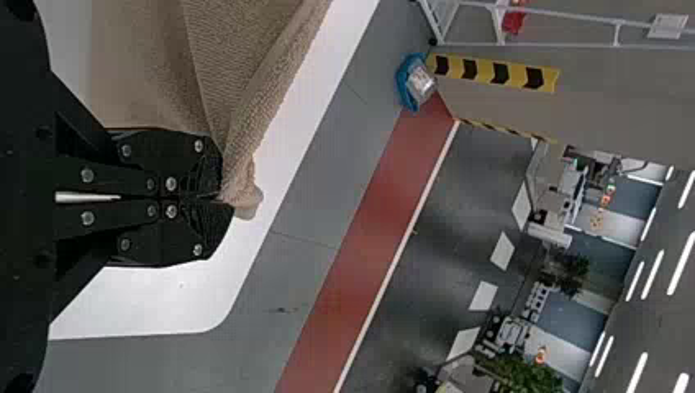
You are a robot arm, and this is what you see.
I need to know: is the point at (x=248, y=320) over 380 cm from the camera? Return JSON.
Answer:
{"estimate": false}
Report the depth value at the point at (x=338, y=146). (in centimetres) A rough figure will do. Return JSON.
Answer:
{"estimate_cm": 194}
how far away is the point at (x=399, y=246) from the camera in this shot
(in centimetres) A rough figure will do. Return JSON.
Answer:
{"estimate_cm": 300}
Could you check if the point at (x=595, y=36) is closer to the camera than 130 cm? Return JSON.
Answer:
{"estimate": false}
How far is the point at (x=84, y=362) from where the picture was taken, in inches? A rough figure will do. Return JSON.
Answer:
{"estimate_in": 49}
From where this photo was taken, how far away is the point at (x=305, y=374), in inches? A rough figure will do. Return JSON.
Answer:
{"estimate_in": 98}
